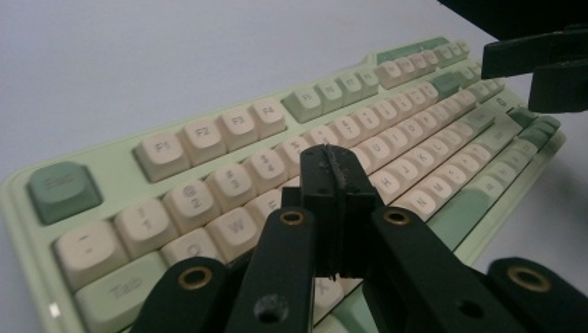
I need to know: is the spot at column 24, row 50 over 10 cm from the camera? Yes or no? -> yes
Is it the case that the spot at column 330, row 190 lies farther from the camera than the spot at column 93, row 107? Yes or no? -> no
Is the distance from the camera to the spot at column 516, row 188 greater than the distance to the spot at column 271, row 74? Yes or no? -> no
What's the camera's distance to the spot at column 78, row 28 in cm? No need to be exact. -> about 22 cm
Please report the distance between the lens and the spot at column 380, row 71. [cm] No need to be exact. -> about 22 cm
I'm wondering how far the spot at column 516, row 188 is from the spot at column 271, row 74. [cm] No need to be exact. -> about 19 cm
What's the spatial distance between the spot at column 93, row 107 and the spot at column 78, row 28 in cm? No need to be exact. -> about 9 cm
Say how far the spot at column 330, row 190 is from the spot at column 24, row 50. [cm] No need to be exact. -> about 23 cm
